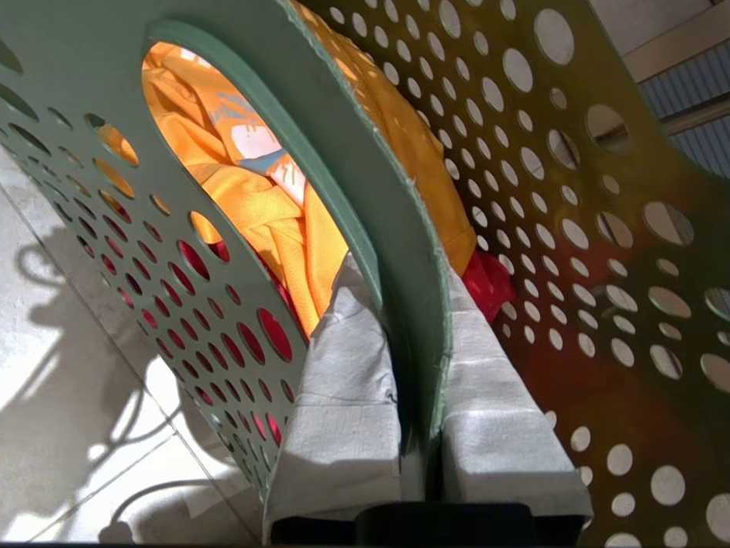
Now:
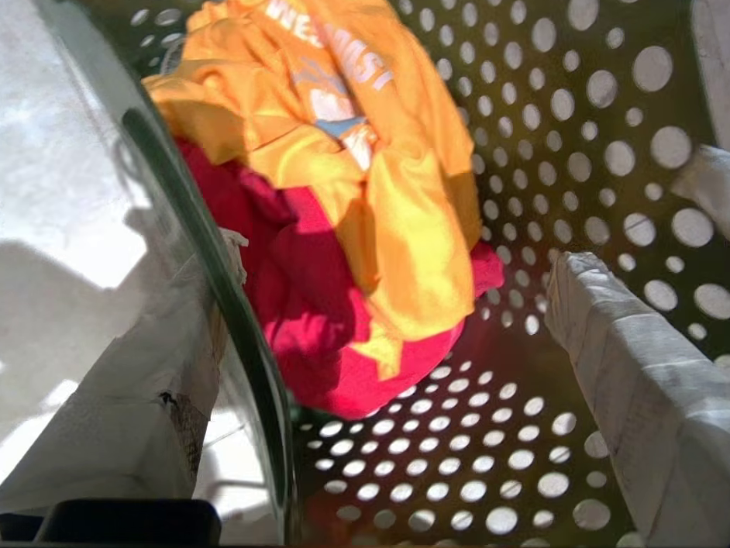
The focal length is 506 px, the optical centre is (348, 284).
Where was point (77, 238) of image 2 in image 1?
[5, 294]
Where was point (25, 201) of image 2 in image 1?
out of view
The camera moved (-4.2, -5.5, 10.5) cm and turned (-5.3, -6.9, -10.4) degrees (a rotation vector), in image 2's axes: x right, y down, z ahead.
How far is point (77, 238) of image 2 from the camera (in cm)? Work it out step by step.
Match in image 1: (5, 294)
Lens distortion: small
Without the rotation = (5, 294) rotated by (5.3, 6.9, 10.4) degrees = (93, 195)
Parallax in y = 195 - 238 = -43 px
Pixels from centre = 195 - 284 = -89 px
Depth = (focal length * move down - pixels from centre * move ahead) / parallax = (506 * (-5.5) - (-89) * 10.5) / (-43) = (-2783 - (-934.5)) / (-43) = -1848.5 / (-43) = 43.0 cm
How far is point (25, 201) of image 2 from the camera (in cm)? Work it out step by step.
Match in image 1: out of view, so can't triangulate
Depth by eye ≈ 41.5 cm
